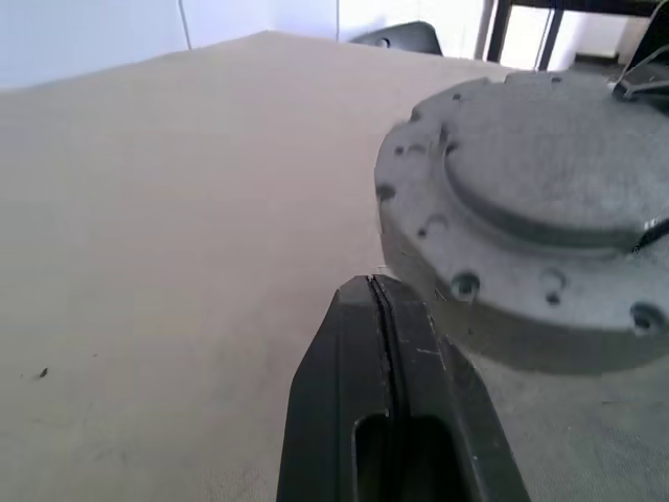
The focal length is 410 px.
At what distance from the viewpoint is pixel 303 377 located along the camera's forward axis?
65 millimetres

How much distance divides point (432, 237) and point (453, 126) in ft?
0.123

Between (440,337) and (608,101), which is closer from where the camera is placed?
(440,337)

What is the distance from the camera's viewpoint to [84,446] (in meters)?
0.144

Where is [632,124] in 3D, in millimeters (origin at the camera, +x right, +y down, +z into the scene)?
(76, -32, 100)

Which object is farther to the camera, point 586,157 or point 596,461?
point 596,461

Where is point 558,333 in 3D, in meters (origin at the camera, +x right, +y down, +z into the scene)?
(0.043, 0.015, 0.075)

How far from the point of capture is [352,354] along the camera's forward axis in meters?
0.065

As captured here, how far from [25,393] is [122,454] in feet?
0.180

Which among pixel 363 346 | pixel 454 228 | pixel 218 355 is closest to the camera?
pixel 363 346

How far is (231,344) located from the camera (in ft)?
0.588

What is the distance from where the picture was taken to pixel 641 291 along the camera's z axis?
76mm

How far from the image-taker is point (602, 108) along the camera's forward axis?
106 mm

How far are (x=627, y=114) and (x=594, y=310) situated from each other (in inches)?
2.40

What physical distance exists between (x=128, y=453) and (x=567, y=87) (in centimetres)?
18.4

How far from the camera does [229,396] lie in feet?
0.520

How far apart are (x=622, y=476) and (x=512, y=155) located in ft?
0.386

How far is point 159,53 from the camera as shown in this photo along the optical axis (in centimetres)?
59.1

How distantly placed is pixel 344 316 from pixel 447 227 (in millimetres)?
33

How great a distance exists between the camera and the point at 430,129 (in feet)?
0.378

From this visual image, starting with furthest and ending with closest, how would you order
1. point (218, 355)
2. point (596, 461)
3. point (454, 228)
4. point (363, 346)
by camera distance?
point (218, 355) > point (596, 461) > point (454, 228) > point (363, 346)

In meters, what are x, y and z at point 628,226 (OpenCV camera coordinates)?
(0.059, -0.005, 0.079)

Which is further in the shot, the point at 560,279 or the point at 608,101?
the point at 608,101
